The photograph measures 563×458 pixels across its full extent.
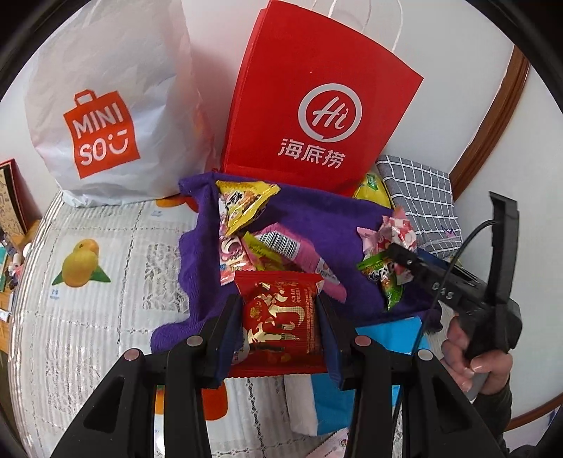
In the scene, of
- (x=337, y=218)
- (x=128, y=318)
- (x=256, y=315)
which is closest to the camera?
(x=256, y=315)

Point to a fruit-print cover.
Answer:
[88,264]

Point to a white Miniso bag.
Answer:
[105,105]

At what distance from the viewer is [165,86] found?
13.8cm

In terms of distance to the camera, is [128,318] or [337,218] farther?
[337,218]

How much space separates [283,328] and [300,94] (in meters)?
0.234

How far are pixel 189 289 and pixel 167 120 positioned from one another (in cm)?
16.6

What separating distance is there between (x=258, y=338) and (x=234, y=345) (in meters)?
0.011

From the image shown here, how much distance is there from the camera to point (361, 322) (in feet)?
0.762

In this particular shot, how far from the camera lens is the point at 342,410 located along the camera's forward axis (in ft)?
0.395

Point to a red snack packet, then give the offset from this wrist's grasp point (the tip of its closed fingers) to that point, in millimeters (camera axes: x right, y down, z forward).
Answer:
(281, 331), offset (2, 4, -40)

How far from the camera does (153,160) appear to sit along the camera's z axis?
0.197 meters

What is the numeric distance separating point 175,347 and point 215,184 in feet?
0.735

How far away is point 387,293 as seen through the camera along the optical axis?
24.8cm

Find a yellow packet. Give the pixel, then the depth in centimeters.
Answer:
(243, 204), 21.4 centimeters

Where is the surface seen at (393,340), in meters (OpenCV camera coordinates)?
(0.110, 0.091, 0.169)

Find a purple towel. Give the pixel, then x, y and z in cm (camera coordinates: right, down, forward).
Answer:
(310, 208), at (5.0, -5.5, 32.3)

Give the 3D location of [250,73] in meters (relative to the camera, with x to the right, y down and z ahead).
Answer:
(-0.028, -0.178, 0.172)

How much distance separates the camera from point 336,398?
12.5 centimetres

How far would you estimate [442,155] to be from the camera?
0.431 meters

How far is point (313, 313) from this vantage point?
0.100m

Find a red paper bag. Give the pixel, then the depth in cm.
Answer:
(316, 92), 19.9 cm
